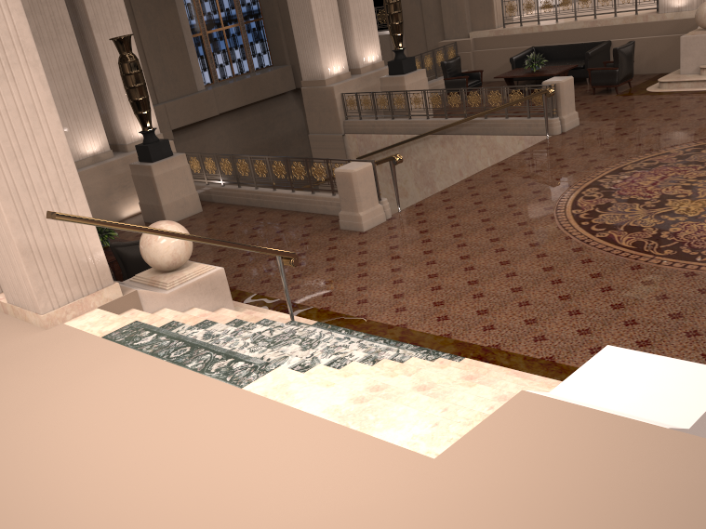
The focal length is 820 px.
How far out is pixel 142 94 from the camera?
12.8 meters

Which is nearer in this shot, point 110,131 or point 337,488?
point 337,488

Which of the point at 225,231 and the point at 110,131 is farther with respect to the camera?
the point at 110,131

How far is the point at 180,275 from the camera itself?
777 cm

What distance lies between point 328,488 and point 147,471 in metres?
1.09

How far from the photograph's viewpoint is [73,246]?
6.85 meters

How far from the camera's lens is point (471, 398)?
499 cm

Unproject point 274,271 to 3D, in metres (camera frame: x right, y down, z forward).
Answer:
(-0.95, 0.10, 10.04)

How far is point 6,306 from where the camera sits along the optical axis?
7212 millimetres

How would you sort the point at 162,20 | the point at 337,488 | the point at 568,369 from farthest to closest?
the point at 162,20, the point at 568,369, the point at 337,488

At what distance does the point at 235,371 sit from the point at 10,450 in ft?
4.79

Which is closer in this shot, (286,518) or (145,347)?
(286,518)

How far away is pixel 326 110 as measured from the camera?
17.4m

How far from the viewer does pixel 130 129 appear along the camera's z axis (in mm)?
14232

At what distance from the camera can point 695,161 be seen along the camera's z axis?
440 inches

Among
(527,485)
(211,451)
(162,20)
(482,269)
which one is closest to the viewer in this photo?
(527,485)

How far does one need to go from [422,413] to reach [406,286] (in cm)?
445

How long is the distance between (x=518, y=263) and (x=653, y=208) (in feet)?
6.64

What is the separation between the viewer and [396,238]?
34.1ft

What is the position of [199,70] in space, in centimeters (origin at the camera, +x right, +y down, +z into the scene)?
(-418, -523, 2302)

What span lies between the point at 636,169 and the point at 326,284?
15.7 ft

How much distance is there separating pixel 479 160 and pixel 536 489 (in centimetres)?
1193

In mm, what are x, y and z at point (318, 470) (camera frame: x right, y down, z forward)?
(-173, 1042, 4056)
